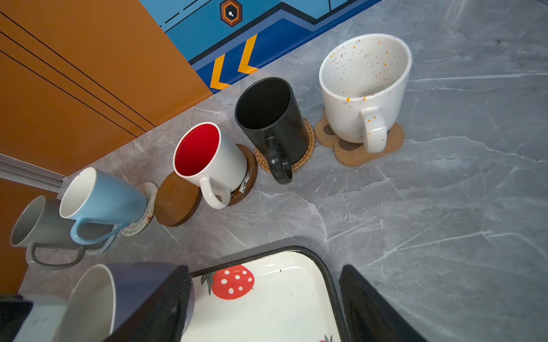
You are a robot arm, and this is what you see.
> Distance of the tray at x=267, y=297 relative to the black mug at x=267, y=113?
Approximately 23.5 centimeters.
> width of the red-lined cup at x=219, y=158?
That'd be about 7.8 centimeters.
> What's the physical length of the red-lined cup at x=219, y=158?
Approximately 11.1 centimeters.
> How far away from the viewer does the black mug at x=267, y=113 sit?
29.4 centimeters.
> Ignore everything else; how wide is the black mug at x=267, y=113?
It measures about 7.1 centimeters.
> How long is the black mug at x=267, y=113 from one end to the other?
About 12.1 centimeters.
> Please estimate how far the red-lined cup at x=219, y=158 lies from the cream mug at x=366, y=68.
Somewhere around 22.1 centimeters.
